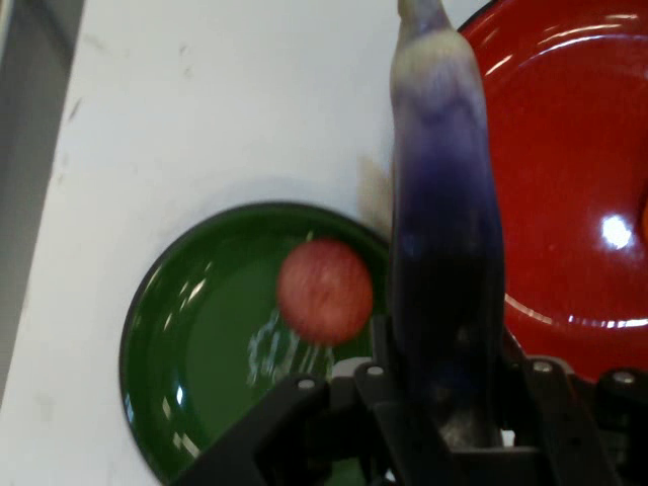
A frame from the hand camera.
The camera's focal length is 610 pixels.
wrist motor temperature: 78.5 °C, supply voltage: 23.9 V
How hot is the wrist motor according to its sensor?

78.5 °C

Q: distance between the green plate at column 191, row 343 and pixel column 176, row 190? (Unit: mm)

111

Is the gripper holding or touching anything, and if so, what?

a purple eggplant

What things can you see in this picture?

eggplant, green plate, red plate, round reddish object, black gripper, white table

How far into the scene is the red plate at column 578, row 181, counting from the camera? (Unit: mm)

374

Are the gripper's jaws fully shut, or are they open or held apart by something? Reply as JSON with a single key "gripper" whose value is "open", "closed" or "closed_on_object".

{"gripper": "closed_on_object"}

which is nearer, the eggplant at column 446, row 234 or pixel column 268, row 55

eggplant at column 446, row 234

